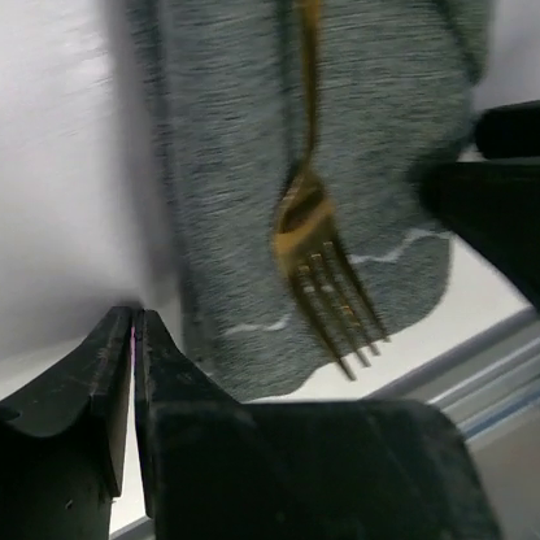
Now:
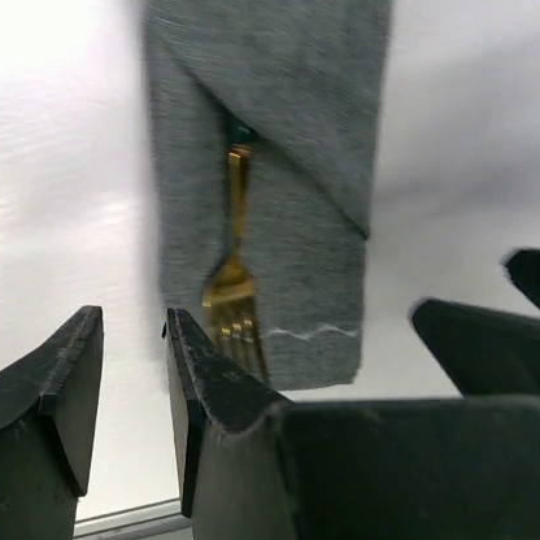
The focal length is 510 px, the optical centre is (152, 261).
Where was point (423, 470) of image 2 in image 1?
on the gripper
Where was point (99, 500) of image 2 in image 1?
hidden
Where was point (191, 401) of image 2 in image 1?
on the gripper
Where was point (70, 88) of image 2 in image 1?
out of view
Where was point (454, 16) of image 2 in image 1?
out of view
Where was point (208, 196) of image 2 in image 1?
[256, 47]
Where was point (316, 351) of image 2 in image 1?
[405, 273]
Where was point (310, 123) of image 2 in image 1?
out of view
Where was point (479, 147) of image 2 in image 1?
out of view
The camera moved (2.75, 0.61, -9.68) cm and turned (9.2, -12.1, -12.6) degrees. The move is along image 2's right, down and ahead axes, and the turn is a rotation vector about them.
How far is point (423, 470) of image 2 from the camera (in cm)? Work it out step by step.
Match in image 1: it moves with the camera, so can't triangulate
Depth ≈ 3.2 cm
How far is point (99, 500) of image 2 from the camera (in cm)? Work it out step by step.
Match in image 1: hidden, so can't triangulate
Depth ≈ 29.1 cm
